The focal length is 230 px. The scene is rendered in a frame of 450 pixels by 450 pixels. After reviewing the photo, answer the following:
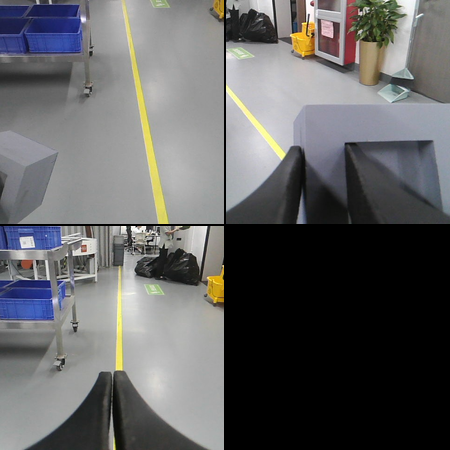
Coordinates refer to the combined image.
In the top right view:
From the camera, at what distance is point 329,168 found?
0.11 metres

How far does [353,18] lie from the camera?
2.83 m

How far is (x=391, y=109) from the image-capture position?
0.408ft

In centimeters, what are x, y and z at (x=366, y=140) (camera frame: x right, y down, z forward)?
(1.4, 1.4, 11.8)

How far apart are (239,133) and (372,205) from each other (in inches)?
77.52

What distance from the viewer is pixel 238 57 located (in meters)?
3.67

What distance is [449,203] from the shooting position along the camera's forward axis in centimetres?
12.6

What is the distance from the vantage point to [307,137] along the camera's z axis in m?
0.11

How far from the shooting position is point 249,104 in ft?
7.54

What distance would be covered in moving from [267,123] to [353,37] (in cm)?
171.2

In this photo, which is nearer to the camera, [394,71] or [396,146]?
[396,146]

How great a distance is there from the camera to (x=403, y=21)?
244.3cm

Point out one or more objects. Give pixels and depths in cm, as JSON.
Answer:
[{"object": "potted plant", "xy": [371, 46], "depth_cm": 257.6}, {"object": "dustpan", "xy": [392, 92], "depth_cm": 256.9}, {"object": "yellow mop bucket", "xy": [302, 43], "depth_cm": 351.4}]

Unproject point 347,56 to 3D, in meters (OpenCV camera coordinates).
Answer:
(0.125, -0.753, 3.125)

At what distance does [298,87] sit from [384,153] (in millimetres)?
2663

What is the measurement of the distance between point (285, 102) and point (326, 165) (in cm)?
231.4

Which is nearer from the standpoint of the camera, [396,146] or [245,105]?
[396,146]

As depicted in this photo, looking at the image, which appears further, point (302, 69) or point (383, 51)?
point (302, 69)
